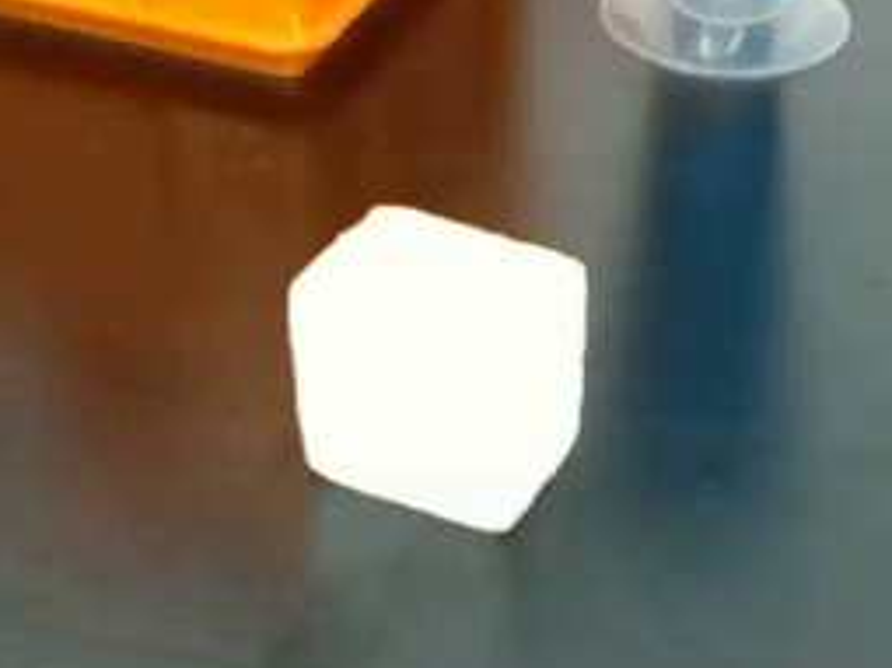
Prompt: More than 3 centimetres wide: is that true of the white block at (439, 330)? Answer in JSON.
Response: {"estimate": true}

Prompt: What's the distance from my viewpoint to the white block at (439, 330), in centimeters? Answer in JSON.
Response: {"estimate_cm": 31.7}

